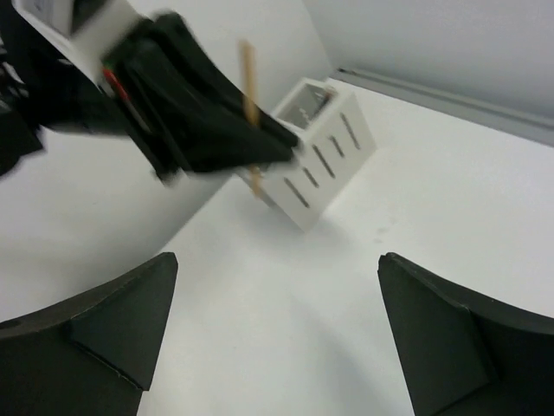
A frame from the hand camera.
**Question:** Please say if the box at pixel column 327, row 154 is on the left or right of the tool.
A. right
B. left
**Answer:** A.

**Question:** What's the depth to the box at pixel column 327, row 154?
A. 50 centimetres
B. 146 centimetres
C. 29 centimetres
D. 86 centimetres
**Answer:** A.

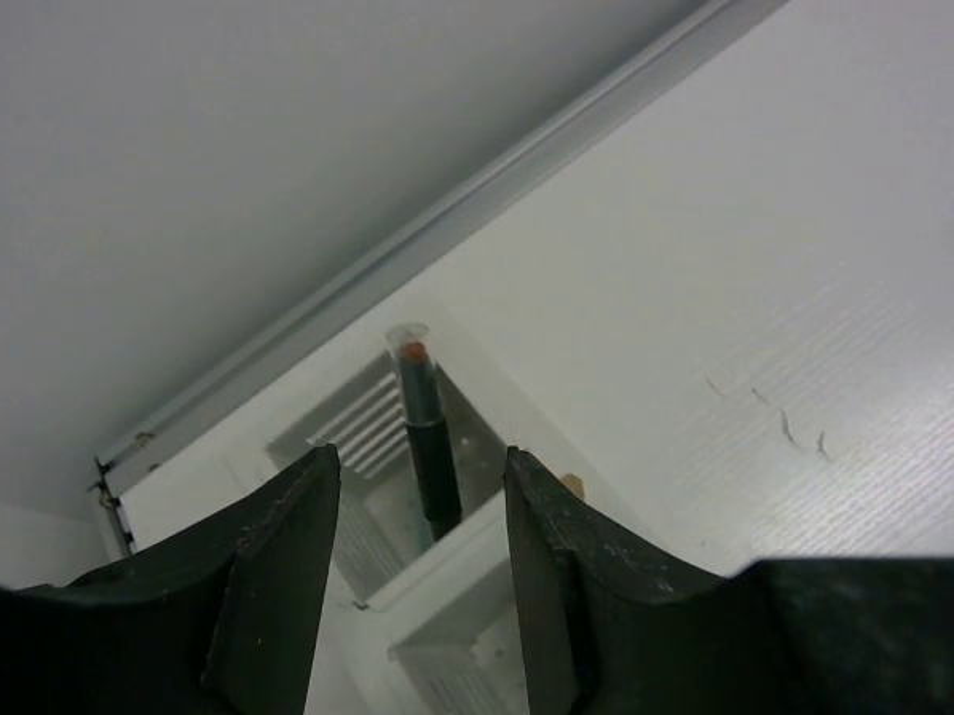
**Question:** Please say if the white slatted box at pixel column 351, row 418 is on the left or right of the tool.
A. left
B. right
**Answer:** A.

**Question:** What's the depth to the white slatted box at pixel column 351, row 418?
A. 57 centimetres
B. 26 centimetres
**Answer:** B.

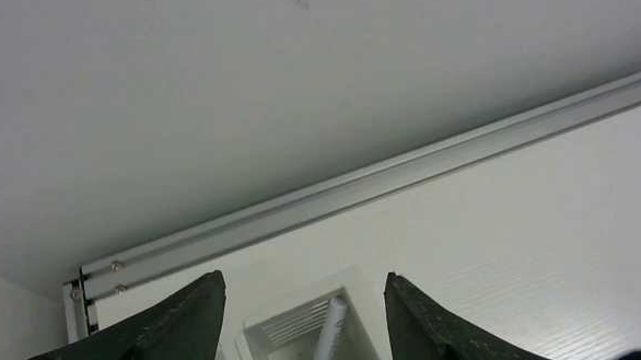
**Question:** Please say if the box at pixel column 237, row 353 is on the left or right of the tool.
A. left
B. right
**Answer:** A.

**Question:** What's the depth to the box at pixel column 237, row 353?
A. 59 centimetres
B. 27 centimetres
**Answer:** B.

